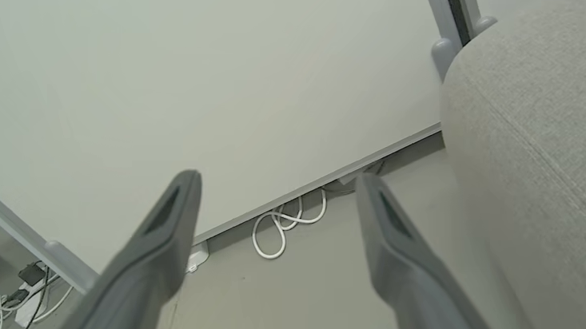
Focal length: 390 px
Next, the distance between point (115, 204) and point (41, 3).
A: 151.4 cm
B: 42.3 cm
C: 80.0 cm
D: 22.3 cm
B: 42.3 cm
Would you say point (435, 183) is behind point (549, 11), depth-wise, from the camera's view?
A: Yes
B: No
A: Yes
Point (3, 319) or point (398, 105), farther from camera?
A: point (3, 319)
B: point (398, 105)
A: point (3, 319)
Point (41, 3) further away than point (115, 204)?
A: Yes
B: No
B: No
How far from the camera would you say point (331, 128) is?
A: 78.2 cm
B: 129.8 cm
A: 78.2 cm
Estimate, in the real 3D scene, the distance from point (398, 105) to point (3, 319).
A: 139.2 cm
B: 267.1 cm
A: 139.2 cm
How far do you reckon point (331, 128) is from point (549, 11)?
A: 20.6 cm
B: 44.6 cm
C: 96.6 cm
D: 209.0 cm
B: 44.6 cm
